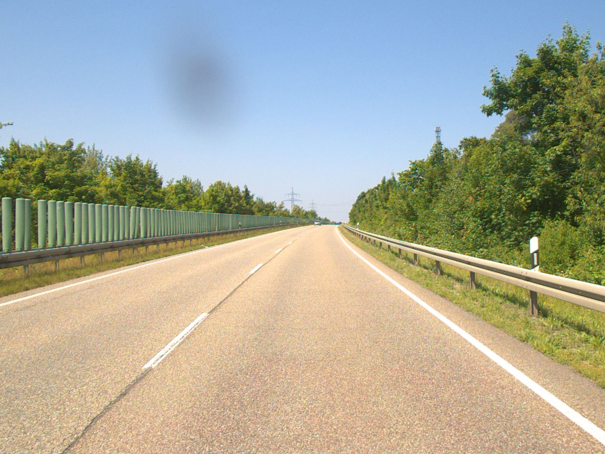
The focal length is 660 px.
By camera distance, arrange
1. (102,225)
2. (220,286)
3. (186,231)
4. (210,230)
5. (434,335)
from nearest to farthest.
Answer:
(434,335), (220,286), (102,225), (186,231), (210,230)

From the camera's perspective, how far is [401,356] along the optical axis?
24.3ft

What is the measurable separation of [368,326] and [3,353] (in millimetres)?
4719

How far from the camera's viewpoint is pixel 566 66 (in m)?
25.0

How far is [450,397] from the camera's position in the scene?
18.5ft

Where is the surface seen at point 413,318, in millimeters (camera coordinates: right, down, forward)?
(1726, 1359, 10169)

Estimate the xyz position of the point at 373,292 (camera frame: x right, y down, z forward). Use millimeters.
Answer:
(1486, 1303, 13667)

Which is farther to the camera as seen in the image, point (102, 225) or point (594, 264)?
point (102, 225)

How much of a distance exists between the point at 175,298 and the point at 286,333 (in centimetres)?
452

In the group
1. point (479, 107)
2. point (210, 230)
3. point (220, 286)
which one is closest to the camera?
point (220, 286)

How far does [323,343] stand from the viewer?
8.07 m

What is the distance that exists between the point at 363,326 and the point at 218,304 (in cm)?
330

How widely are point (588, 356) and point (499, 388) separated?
2.09 metres

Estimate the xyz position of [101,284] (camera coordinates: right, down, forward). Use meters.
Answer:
(-4.64, 1.26, 15.31)

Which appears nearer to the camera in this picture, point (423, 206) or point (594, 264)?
point (594, 264)

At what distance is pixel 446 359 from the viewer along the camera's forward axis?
7292 mm

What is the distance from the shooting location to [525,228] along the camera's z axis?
23.4 meters

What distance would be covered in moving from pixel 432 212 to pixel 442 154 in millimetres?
7709

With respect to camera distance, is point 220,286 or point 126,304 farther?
point 220,286

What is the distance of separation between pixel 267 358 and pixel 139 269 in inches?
523

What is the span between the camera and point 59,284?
15149 millimetres

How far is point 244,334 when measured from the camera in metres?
8.65

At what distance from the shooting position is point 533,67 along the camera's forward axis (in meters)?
24.7
